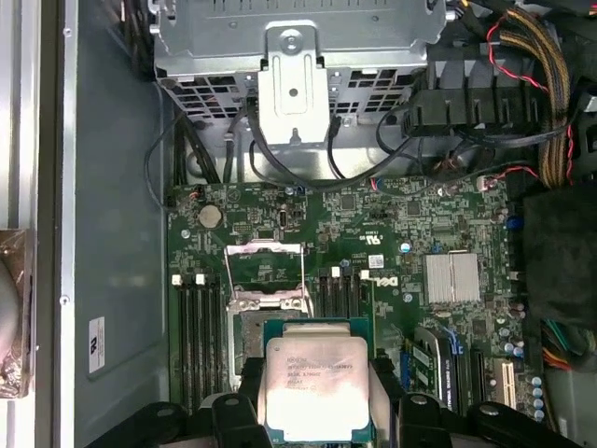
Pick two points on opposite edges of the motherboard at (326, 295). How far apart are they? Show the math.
Actual span ≈ 30.6 cm
Opposite edges: (169, 292), (517, 299)
Span in the image = sqrt((517 - 169)^2 + (299 - 292)^2) = 348 px
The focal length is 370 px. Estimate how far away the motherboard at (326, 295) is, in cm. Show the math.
Distance = focal length * actual span / span in the image = 370 * 30.6 / 348 = 32.5 cm
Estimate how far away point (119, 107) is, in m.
0.25
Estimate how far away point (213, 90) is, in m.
0.29
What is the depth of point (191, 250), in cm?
33.0
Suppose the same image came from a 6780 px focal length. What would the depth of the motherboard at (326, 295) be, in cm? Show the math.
Distance = focal length * actual span / span in the image = 6780 * 30.6 / 348 = 596.2 cm
